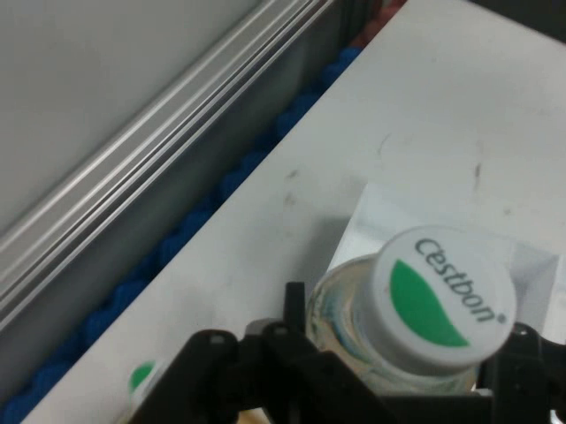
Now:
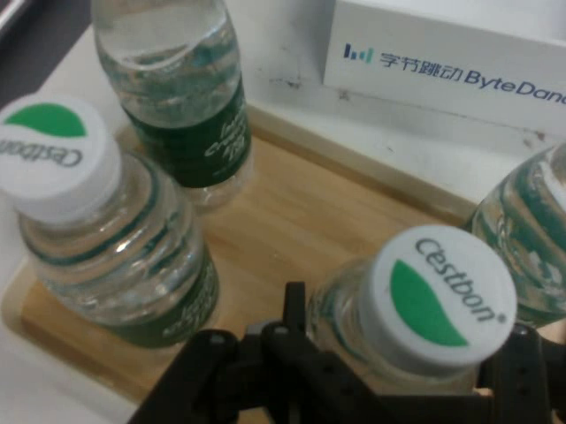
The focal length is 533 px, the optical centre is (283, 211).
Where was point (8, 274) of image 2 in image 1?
out of view
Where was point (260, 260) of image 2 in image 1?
out of view
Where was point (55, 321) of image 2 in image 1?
out of view
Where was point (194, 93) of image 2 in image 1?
out of view
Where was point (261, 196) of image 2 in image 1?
out of view
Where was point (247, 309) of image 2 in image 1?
out of view
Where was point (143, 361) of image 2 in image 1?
out of view
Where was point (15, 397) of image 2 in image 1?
out of view
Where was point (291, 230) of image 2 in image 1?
out of view
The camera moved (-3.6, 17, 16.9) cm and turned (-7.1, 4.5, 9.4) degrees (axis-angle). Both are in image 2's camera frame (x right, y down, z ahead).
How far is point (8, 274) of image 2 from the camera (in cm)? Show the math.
Match in image 1: out of view, so can't triangulate
Depth by eye ≈ 31.2 cm
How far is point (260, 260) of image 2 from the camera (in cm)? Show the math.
Match in image 1: out of view, so can't triangulate
Depth by eye ≈ 31.3 cm
